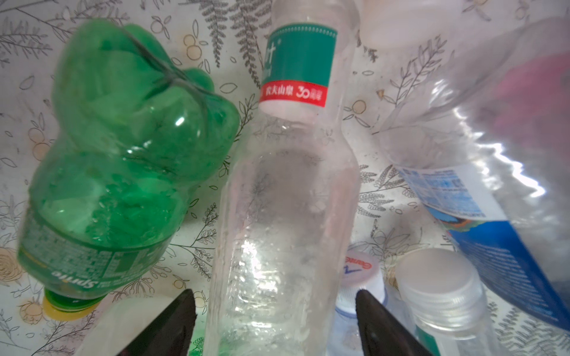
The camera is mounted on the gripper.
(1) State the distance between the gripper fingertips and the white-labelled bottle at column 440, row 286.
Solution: 3.6 inches
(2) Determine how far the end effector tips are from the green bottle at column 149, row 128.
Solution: 3.4 inches
